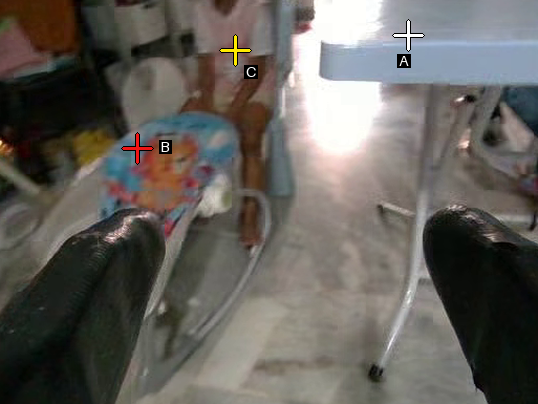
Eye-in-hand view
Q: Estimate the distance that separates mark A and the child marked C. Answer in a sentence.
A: As the crow flies, mark A to the child marked C is 943 millimetres.
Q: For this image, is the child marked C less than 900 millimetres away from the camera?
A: Nope
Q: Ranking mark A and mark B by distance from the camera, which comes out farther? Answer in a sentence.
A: Of mark A and mark B, the more remote from the camera is mark B.
